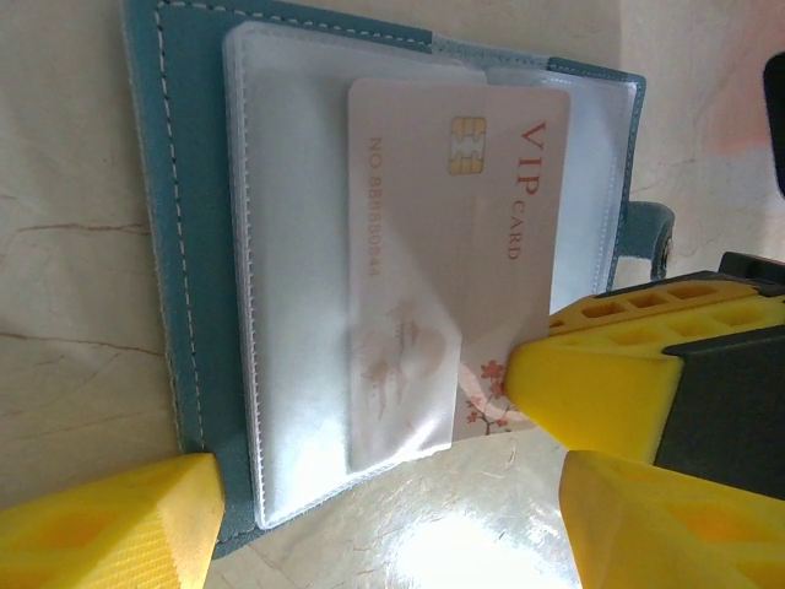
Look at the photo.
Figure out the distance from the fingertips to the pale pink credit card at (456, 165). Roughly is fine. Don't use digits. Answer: Six centimetres.
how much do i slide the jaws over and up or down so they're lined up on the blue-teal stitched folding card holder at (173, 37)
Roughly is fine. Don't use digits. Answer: Left by three centimetres and up by eight centimetres.
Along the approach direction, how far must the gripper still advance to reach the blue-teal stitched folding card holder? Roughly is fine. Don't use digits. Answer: One centimetre.
